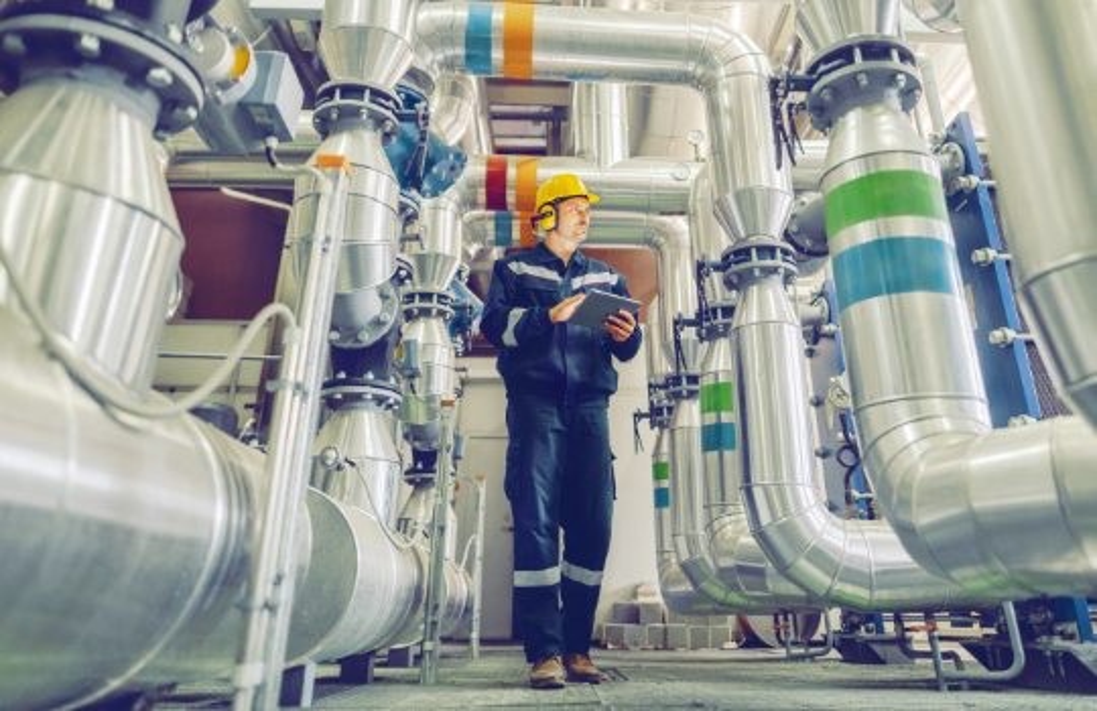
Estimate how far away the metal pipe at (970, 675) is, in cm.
171.2
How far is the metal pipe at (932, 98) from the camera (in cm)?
241.9
